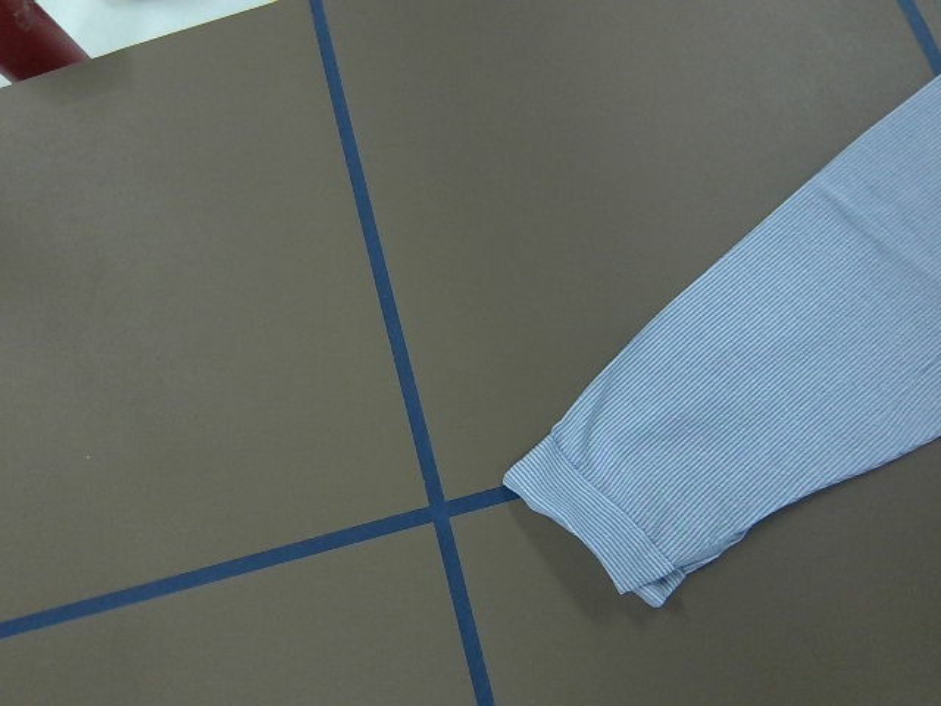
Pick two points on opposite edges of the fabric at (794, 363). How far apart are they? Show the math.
Real size ≈ 15.5 cm
Opposite edges: (710, 267), (883, 464)
Size in the image = sqrt((883 - 710)^2 + (464 - 267)^2) = 262 px
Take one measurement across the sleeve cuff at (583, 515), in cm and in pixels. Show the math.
Real size ≈ 11.2 cm
Opposite edges: (525, 457), (665, 598)
Size in the image = sqrt((665 - 525)^2 + (598 - 457)^2) = 199 px
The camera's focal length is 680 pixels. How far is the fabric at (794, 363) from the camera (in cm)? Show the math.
Distance from the camera = focal length * real size / size in the image = 680 * 15.5 / 262 = 40.2 cm
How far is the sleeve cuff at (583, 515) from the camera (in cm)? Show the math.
Distance from the camera = focal length * real size / size in the image = 680 * 11.2 / 199 = 38.3 cm
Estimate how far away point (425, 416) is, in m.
0.44
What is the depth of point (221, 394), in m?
0.45
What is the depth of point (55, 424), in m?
0.46
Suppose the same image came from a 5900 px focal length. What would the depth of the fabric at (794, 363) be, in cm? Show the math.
Distance from the camera = focal length * real size / size in the image = 5900 * 15.5 / 262 = 349.0 cm
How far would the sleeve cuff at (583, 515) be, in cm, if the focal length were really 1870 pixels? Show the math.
Distance from the camera = focal length * real size / size in the image = 1870 * 11.2 / 199 = 105.2 cm
